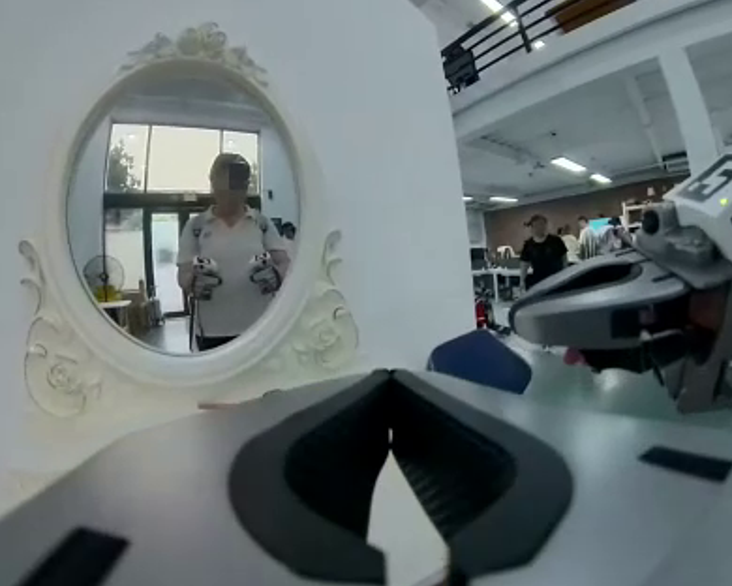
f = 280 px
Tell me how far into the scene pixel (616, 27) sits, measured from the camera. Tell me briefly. The image puts pixel (616, 27) at a depth of 40.3 inches.
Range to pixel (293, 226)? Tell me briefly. In camera coordinates, pixel (293, 226) has a depth of 22.3 inches.
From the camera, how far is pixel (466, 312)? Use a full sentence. From where the picture was taken, pixel (466, 312) is about 36.9 inches away.
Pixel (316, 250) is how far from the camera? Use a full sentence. The estimated depth of pixel (316, 250) from the camera is 22.8 inches.
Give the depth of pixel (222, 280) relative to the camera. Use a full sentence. From where the picture was taken, pixel (222, 280) is about 21.1 inches away.
